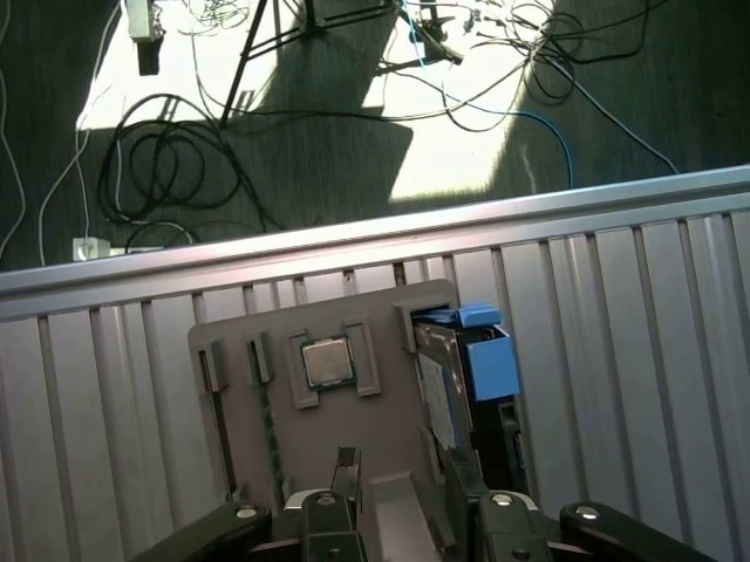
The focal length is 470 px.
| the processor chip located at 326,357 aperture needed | 3.5 centimeters |
